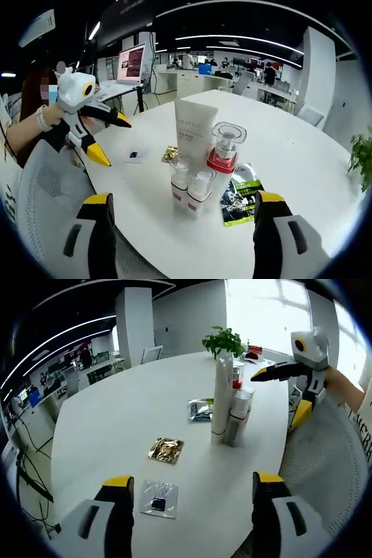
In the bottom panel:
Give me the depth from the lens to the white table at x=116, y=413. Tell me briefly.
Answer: About 38.1cm.
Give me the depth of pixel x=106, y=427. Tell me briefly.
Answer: About 31.9cm.
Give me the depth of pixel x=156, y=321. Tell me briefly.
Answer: About 258.6cm.
